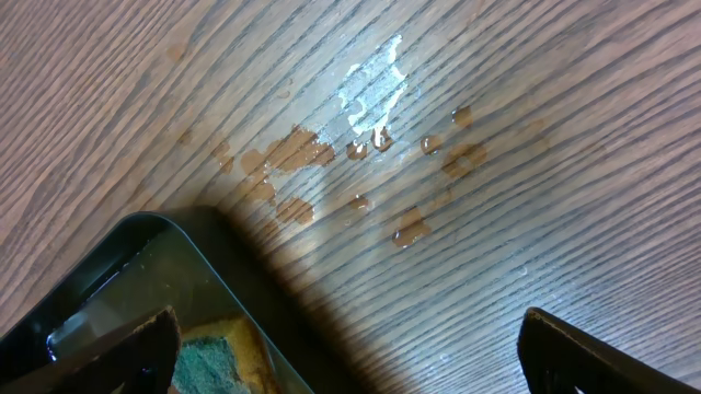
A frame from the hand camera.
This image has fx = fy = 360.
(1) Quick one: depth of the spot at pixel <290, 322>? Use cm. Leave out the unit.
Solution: 19.4
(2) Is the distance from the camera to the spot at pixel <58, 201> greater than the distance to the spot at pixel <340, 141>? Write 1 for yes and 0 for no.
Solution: 1
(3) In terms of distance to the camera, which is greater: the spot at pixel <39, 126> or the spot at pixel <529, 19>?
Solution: spot at pixel <39, 126>
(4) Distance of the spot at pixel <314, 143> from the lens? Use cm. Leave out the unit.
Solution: 18.0
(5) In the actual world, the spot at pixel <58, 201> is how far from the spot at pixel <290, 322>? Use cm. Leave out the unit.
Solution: 16.5
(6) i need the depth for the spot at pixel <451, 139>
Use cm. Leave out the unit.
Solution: 16.7
